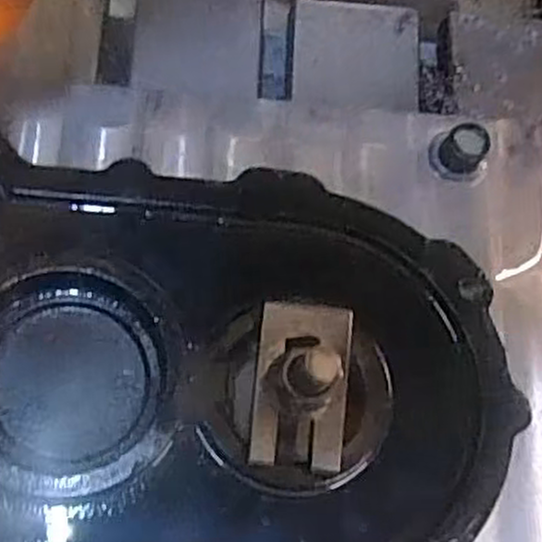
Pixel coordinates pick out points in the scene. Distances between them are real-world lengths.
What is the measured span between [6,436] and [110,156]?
172mm

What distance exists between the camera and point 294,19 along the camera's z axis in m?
0.498

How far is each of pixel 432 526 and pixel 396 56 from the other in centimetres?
30.1

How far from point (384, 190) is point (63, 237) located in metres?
0.186

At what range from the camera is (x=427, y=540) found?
1.044ft

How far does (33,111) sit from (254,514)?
9.92 inches

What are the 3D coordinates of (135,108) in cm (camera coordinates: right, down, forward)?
(-7.8, -9.1, 42.1)

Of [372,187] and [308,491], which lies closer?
[308,491]

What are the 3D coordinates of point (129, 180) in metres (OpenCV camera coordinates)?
(-0.070, -0.043, 0.357)

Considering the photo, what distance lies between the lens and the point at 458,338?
35.5 cm

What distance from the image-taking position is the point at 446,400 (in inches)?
13.59

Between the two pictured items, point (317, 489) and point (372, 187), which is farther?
point (372, 187)

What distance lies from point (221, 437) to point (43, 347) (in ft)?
0.316

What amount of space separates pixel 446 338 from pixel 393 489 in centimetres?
7.5

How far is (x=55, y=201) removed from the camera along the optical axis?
1.141 ft

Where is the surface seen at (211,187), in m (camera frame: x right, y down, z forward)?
(-0.030, -0.040, 0.363)

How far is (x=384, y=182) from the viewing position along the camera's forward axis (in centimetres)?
43.5

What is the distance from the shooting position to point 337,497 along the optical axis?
0.322 m

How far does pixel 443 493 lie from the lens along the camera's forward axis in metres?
0.328

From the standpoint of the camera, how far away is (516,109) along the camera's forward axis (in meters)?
0.495

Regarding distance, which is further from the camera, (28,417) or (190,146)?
(190,146)
